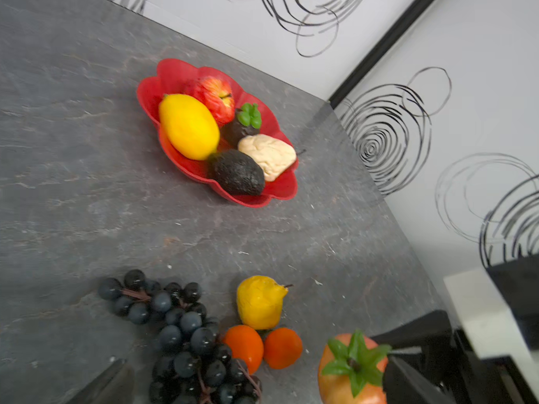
Which of the cream wrinkled fruit at 274,155 or the apple at 209,90 would a wiper moving upward from the image's bottom border reach sooner?
the cream wrinkled fruit
A caption banner slides in from one edge of the photo. From which edge, bottom or top, must it come to cover the apple at 209,90 before the cream wrinkled fruit at 274,155?
top
If you swept your gaze across the photo from one side edge to the other, which edge, left or right, should you start from to reach the wrinkled lemon at 188,123 as late as possible?
right
